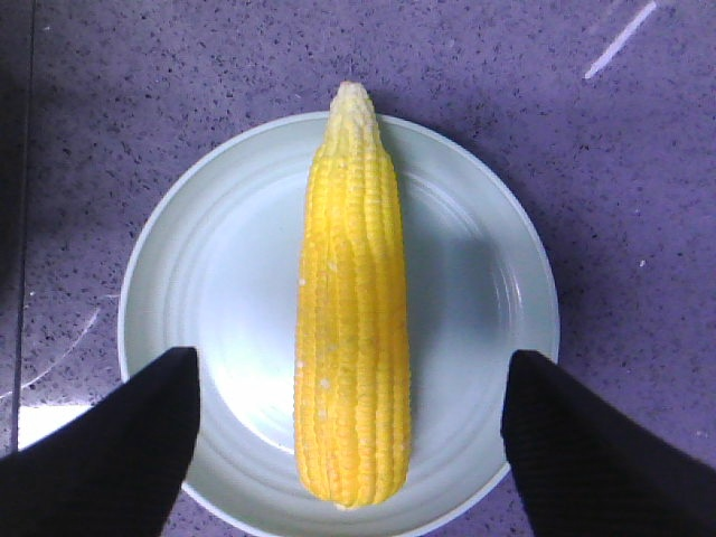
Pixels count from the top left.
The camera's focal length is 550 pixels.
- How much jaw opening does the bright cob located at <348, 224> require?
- 4.5 centimeters.
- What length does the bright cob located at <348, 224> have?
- 17.9 centimeters.
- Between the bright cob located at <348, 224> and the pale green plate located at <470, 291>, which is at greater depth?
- The pale green plate.
